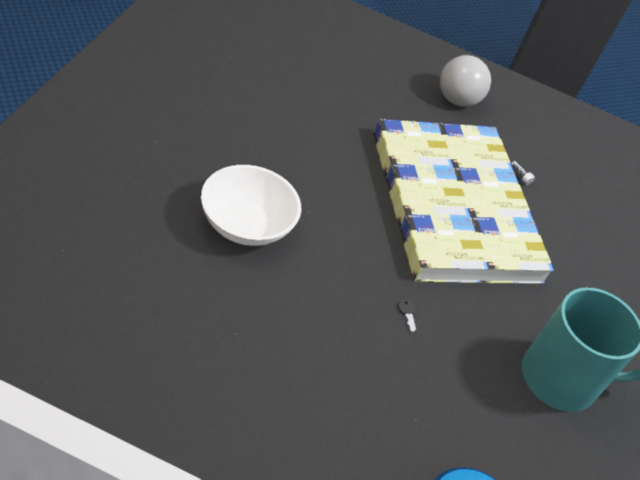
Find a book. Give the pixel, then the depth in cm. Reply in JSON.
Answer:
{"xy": [459, 204], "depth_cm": 104.3}

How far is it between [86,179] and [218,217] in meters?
0.148

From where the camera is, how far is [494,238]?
1.019 metres

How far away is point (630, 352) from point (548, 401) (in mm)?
96

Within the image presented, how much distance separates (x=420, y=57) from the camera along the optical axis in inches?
49.62

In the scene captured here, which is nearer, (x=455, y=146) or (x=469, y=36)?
(x=455, y=146)

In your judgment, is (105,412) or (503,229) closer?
(105,412)

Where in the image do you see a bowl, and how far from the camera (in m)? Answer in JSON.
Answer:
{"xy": [250, 204], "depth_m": 0.995}

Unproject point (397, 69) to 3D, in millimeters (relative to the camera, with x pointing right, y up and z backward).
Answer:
(106, 233, -1229)

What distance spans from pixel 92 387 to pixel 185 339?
101mm

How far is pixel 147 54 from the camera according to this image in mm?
1128

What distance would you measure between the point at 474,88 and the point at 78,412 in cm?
65.5

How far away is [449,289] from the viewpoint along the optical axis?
3.236 ft

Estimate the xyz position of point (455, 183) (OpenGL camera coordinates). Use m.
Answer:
(0.161, 0.067, -1.066)

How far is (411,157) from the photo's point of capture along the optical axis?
1078 mm

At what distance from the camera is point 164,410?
2.658 feet

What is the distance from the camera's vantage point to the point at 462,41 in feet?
8.557

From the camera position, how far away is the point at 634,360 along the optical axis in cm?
98.1

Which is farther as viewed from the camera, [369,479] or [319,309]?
[319,309]
